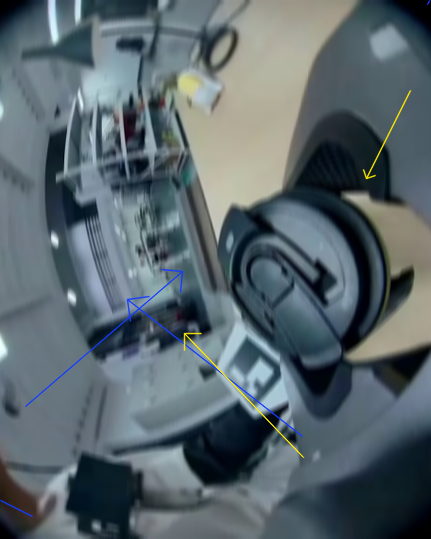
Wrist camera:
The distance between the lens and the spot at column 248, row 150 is 0.8 ft.
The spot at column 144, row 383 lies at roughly 4.3 ft from the camera.
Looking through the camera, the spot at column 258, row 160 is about 0.8 ft away.
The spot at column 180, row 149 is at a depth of 5.2 ft.
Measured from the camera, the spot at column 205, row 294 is 8.1 ft away.
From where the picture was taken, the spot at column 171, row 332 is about 8.4 ft away.
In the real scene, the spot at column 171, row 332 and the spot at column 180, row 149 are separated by 10.0 ft, point to point.
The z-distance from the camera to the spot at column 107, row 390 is 5.2 ft.
